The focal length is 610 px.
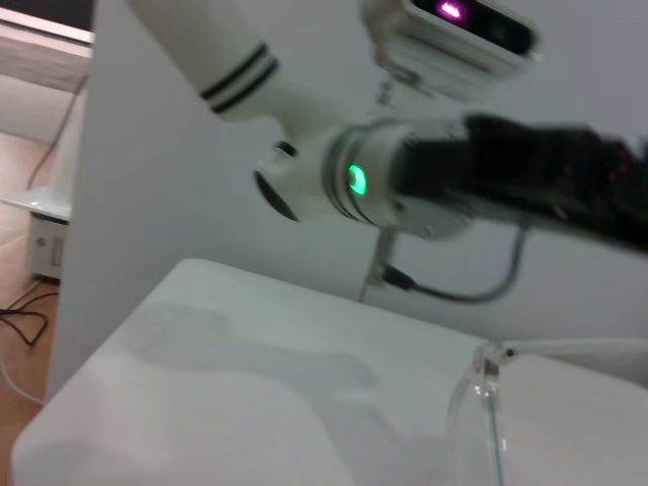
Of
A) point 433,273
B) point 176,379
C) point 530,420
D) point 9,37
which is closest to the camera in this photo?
point 176,379

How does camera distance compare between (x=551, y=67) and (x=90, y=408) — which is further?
(x=551, y=67)

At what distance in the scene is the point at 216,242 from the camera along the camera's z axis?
78.5 cm

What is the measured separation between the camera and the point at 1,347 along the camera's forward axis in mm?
1861

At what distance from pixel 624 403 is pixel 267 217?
46.1cm

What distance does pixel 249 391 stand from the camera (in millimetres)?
512

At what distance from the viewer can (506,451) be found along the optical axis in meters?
0.535

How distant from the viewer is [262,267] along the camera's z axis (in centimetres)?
78.7

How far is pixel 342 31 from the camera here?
0.689m

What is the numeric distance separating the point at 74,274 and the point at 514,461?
0.600 metres

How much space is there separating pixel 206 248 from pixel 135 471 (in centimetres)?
42.2

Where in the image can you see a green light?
[356, 181]

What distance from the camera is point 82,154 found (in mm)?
771

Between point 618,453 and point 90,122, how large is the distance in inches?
26.87

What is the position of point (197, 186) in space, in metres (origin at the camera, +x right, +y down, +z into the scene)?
(-0.166, -0.073, 0.764)

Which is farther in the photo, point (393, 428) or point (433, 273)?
point (433, 273)

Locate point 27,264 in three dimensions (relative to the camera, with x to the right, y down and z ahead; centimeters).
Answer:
(-112.8, 7.2, 230.3)

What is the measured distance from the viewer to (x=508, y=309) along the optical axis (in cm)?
76.7
